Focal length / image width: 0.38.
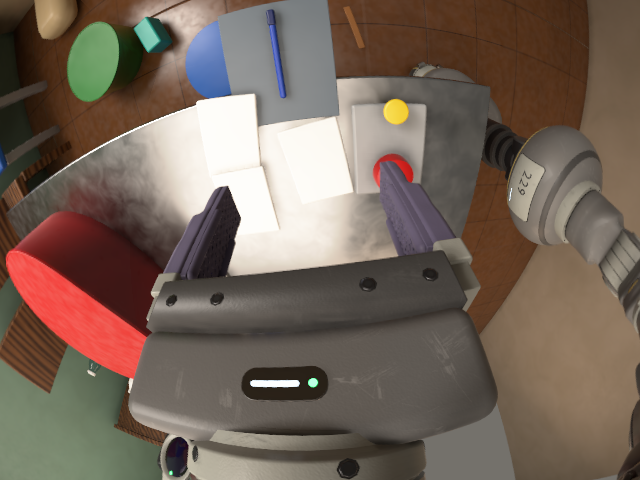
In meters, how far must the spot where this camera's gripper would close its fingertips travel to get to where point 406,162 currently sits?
0.31

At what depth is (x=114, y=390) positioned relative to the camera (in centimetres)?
137.4

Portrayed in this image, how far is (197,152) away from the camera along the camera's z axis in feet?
1.35

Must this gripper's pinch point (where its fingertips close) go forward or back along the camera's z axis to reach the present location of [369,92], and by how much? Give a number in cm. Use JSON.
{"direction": "forward", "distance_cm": 21.0}

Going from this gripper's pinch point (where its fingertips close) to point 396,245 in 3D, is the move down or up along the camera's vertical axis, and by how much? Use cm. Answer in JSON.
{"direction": "down", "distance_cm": 3.4}

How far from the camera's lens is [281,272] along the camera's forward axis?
70mm

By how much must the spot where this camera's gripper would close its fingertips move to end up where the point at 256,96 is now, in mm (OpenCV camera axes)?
(-99, -213, 202)

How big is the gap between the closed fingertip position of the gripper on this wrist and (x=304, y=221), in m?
0.38

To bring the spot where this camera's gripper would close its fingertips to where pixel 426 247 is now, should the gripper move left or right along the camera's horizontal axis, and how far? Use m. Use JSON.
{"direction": "right", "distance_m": 0.048}

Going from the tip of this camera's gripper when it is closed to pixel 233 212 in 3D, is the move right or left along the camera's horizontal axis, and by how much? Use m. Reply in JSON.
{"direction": "left", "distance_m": 0.046}

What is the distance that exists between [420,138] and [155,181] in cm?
55.5

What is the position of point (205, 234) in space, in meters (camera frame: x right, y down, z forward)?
(-0.055, -0.003, 0.108)

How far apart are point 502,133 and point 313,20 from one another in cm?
65.1

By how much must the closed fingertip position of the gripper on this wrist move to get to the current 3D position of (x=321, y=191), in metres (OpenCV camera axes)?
(0.012, -0.066, 0.326)

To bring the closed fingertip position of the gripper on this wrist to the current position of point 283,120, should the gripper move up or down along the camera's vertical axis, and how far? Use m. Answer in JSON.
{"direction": "up", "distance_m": 0.177}

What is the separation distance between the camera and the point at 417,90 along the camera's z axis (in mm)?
353

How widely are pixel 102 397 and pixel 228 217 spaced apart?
259.2 cm

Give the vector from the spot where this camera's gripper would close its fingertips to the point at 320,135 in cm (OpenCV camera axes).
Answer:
(1.0, -15.4, 25.2)

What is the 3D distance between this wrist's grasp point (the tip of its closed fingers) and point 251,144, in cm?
31.1

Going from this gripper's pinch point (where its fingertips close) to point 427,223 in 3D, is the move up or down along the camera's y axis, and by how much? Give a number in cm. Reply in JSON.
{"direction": "down", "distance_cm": 2.4}
